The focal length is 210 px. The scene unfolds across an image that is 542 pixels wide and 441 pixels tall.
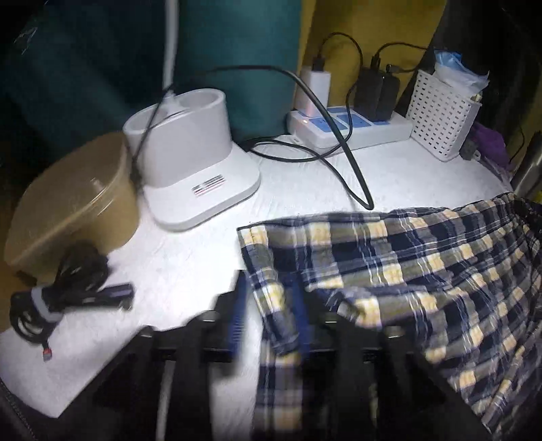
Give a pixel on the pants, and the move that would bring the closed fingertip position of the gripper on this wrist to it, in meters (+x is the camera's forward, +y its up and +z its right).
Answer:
(423,271), offset (-0.017, 0.002, 0.111)

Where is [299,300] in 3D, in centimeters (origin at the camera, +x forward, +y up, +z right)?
(9.6, -3.7, 1.5)

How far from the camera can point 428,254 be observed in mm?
122

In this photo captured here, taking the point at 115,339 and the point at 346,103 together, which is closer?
the point at 115,339

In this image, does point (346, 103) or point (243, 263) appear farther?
point (346, 103)

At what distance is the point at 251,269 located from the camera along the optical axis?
0.114m

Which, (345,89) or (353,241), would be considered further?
(345,89)

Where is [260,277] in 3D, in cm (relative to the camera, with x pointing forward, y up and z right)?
(11.0, -2.9, -0.5)

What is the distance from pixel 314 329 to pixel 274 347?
2.7 centimetres

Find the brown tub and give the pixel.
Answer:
(75, 204)

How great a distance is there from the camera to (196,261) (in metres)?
0.123

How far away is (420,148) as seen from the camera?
21.9 cm

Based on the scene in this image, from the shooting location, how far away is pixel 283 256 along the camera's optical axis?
0.123 meters

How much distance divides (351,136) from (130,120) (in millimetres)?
210

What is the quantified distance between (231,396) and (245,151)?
19.2 cm

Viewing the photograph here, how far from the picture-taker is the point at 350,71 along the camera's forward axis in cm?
19.4

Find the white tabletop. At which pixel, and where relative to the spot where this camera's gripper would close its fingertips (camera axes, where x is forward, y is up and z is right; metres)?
[190,265], offset (-0.010, 0.010, -0.049)

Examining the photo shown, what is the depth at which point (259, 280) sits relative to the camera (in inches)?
4.30

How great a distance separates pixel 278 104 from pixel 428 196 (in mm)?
182

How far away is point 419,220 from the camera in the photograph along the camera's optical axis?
0.141 m
